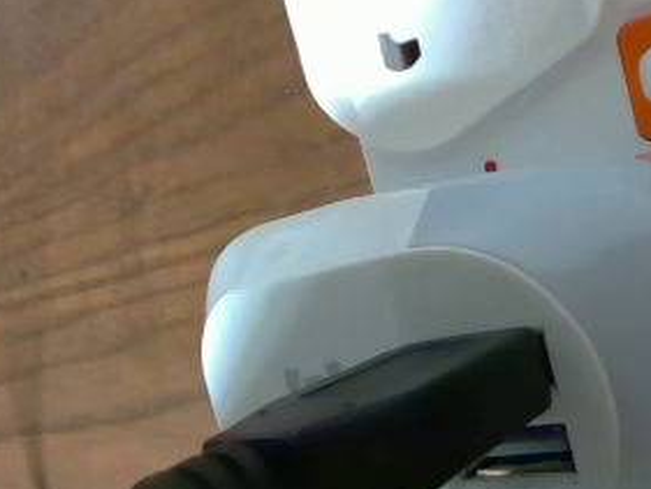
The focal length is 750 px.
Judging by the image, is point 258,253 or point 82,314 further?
point 82,314

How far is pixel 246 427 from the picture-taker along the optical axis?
0.178 feet

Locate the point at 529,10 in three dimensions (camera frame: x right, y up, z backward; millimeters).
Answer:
(26, 30, -95)

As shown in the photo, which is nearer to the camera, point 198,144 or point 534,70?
point 534,70

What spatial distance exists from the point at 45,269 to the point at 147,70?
0.214 ft

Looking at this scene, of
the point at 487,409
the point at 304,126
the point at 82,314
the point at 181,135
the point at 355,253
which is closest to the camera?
the point at 487,409

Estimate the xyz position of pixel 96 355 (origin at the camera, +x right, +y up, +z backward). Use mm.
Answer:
(-57, -29, -207)

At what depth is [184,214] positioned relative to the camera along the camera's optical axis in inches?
7.08

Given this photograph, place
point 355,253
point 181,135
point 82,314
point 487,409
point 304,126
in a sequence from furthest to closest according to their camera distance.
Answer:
point 82,314 > point 181,135 > point 304,126 > point 355,253 > point 487,409

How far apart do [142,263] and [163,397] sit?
0.110ft

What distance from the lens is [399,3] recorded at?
10.6cm

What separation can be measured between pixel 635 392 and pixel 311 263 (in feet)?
0.126

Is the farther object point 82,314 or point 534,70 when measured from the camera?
point 82,314

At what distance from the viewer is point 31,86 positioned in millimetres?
203

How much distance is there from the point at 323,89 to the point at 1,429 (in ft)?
0.567

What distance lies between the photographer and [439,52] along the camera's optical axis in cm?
10.4

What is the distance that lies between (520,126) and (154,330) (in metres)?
0.120

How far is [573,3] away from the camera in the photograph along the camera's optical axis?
9.2 centimetres

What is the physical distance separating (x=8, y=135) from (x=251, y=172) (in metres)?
0.079

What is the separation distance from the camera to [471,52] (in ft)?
0.332

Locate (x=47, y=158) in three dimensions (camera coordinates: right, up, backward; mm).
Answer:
(-67, 21, -204)

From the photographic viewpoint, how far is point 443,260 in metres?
0.075

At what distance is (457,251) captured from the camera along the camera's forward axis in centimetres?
7.5
